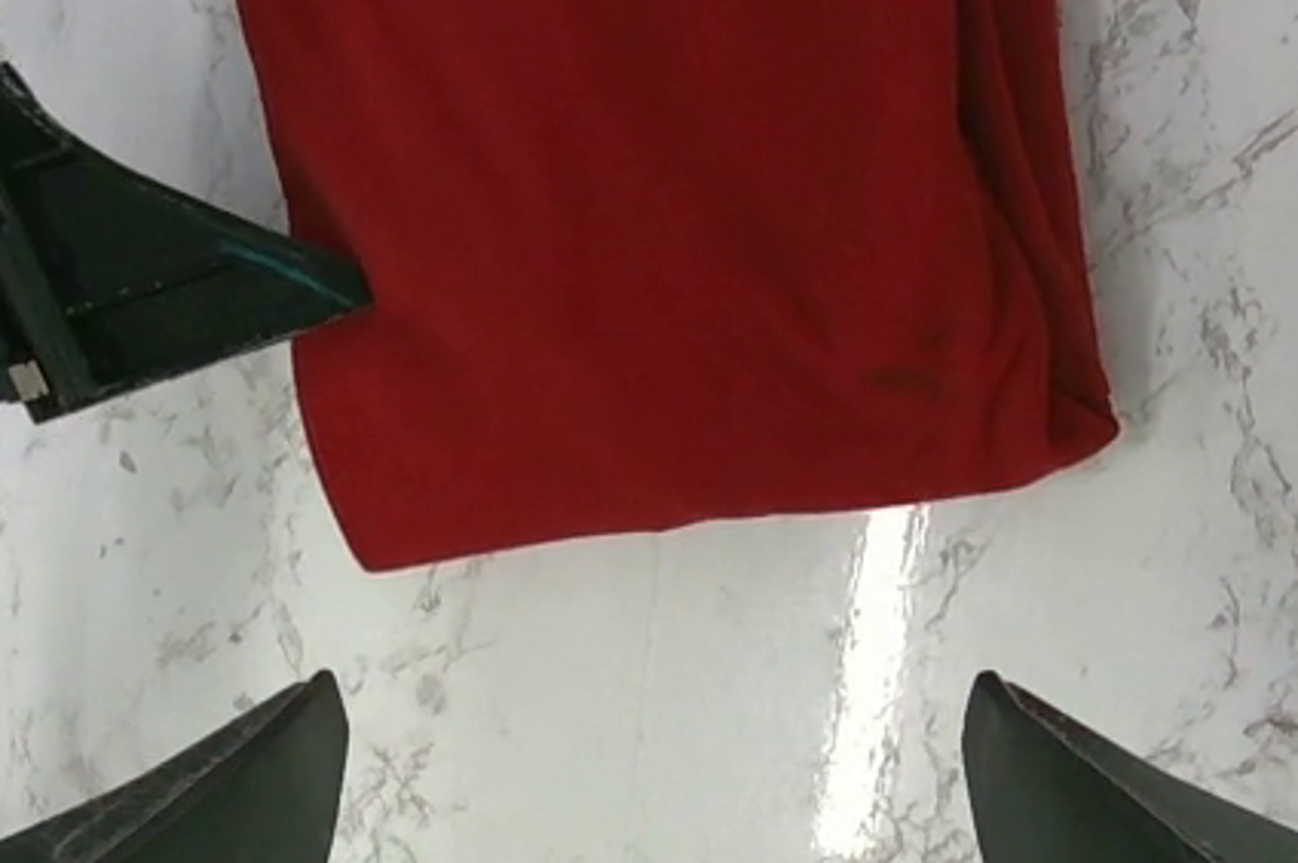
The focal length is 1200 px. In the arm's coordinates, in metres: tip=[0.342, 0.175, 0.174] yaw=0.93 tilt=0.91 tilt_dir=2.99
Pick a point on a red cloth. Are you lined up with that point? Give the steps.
Red cloth: pixel (665, 105)
Going straight down, the gripper lands at: (1003, 572)
Error right in the image ~ -0.071 m
Error up in the image ~ 0.110 m
Image right, in the arm's axes = (cos(yaw), sin(yaw)) = (cos(0.93), sin(0.93)) = (0.598, 0.802)
Image up, in the arm's axes = (-sin(yaw), cos(yaw)) = (-0.802, 0.598)
Move = error right * image right + error up * image up = -0.071 * (0.598, 0.802) + 0.110 * (-0.802, 0.598) = (-0.131, 0.009) m
Target = tip + move = (0.342, 0.175) + (-0.131, 0.009) = (0.211, 0.184) m
Distance to move = sqrt((-0.131)**2 + 0.009**2) = 0.131 m
Lined up (within 0.02 m)? 0.131 >= 0.02, so no
